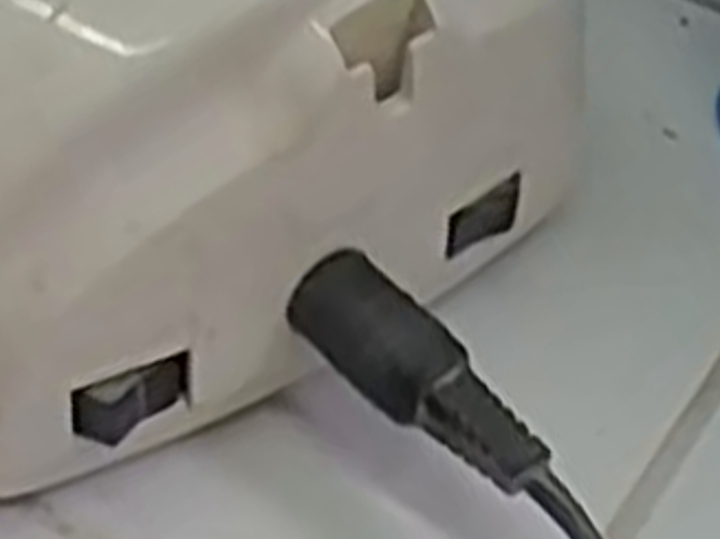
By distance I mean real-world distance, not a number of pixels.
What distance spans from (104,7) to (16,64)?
1.5 centimetres

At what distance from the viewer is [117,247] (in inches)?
9.12

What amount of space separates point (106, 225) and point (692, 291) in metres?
0.147

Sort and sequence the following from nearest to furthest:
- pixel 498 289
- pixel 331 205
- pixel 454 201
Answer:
pixel 331 205 → pixel 454 201 → pixel 498 289

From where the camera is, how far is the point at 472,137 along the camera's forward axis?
270 mm

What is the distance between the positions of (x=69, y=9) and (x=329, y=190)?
4.7cm

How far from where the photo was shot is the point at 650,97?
340 millimetres

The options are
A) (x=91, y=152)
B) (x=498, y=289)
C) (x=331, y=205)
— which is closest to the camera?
(x=91, y=152)

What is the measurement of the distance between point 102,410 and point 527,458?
62 mm

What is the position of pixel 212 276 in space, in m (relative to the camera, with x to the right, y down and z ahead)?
(-0.021, 0.001, 0.243)

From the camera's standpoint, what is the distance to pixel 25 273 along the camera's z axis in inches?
8.96

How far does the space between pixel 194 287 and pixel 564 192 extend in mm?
89

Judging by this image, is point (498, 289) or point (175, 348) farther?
point (498, 289)

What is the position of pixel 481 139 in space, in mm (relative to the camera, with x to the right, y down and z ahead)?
(20, -21, 273)

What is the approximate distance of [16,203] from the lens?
22.4cm

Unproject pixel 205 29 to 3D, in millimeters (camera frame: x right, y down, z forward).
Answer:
(-21, -33, 232)

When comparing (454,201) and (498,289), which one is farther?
(498,289)

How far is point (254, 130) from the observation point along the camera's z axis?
0.235 meters

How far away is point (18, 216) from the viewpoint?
0.225 metres

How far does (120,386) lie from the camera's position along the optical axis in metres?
0.246

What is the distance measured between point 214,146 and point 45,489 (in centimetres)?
6.1

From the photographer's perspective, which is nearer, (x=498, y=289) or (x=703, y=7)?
(x=498, y=289)

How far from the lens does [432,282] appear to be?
0.284 meters
